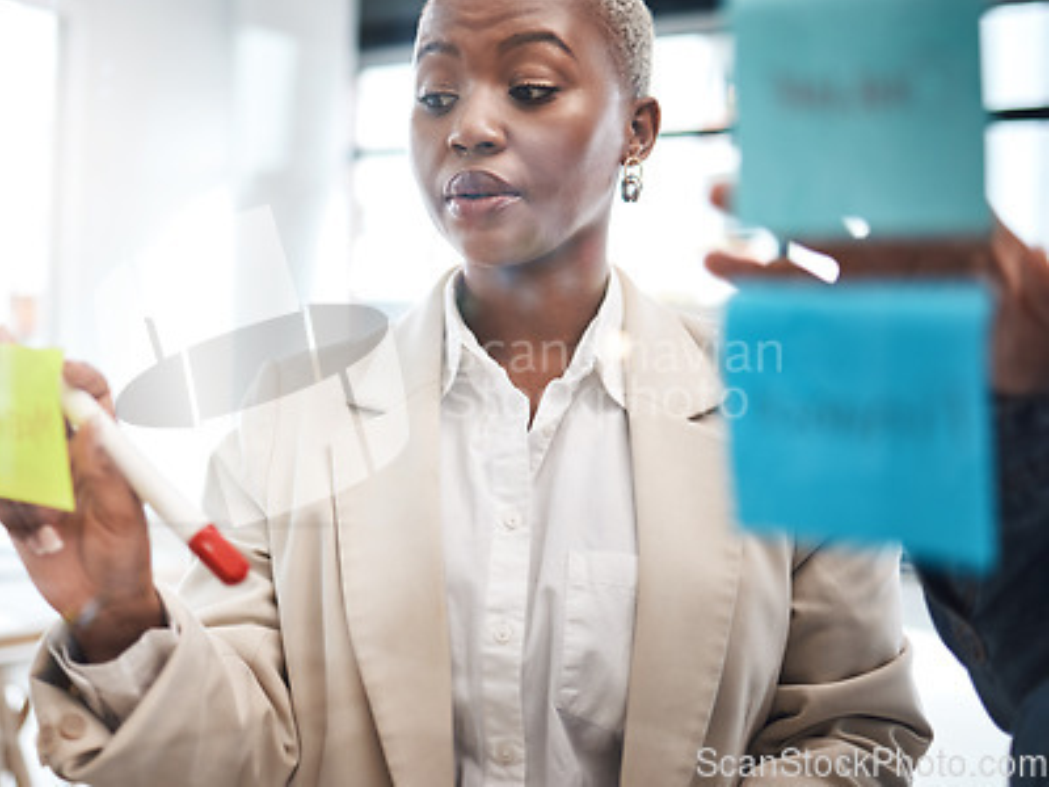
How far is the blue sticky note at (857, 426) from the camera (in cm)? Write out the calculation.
Edge pixels: (961, 281), (962, 572)
Real span ≈ 10.8 cm
Span in the image = sqrt((962 - 961)^2 + (572 - 281)^2) = 291 px
Focal length ≈ 1000 px
Depth = focal length * real span / span in the image = 1000 * 10.8 / 291 = 37.1 cm
